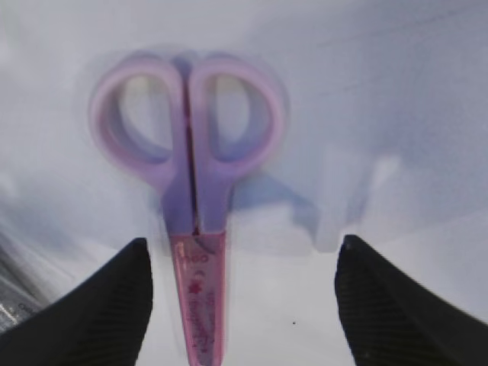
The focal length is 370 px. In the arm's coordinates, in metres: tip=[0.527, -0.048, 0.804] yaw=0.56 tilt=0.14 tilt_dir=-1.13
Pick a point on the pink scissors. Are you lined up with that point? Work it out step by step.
Pink scissors: at (192, 198)
Going straight down, the gripper lands at: (242, 231)
Error right in the image: about -0.015 m
Error up in the image: about 0.017 m
Image right, in the arm's axes = (cos(yaw), sin(yaw)) = (cos(0.56), sin(0.56)) = (0.847, 0.531)
Image up, in the arm's axes = (-sin(yaw), cos(yaw)) = (-0.531, 0.847)
Move = error right * image right + error up * image up = -0.015 * (0.847, 0.531) + 0.017 * (-0.531, 0.847) = (-0.022, 0.006) m
New position = tip + move = (0.527, -0.048) + (-0.022, 0.006) = (0.505, -0.042) m
Length of the move = sqrt((-0.022)^2 + 0.006^2) = 0.023 m
Lined up (within 0.02 m)? 0.023 >= 0.02, so no
